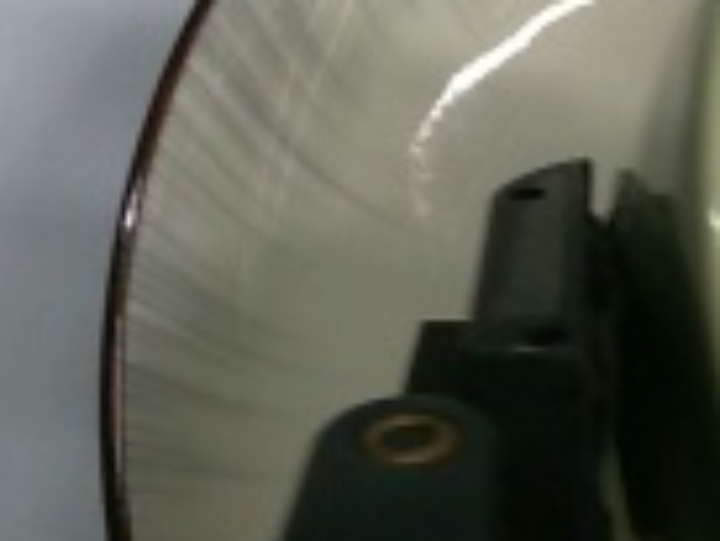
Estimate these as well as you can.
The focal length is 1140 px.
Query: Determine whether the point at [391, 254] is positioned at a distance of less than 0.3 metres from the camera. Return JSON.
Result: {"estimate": true}
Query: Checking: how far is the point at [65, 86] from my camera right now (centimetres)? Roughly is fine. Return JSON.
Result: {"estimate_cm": 14}
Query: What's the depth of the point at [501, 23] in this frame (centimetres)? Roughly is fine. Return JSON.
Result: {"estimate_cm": 14}
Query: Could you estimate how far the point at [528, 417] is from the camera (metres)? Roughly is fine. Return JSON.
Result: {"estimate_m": 0.08}
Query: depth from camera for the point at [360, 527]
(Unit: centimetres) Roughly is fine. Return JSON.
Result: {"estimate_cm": 6}
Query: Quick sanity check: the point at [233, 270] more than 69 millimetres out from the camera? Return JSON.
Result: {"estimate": true}
